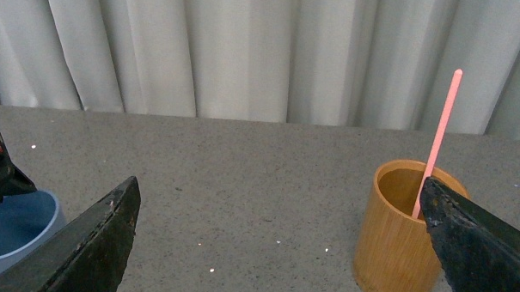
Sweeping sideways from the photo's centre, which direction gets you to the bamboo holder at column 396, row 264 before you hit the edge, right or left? right
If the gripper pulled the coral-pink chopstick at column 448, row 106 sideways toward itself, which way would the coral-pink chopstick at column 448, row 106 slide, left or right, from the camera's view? left
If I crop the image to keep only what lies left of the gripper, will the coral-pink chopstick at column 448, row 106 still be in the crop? no
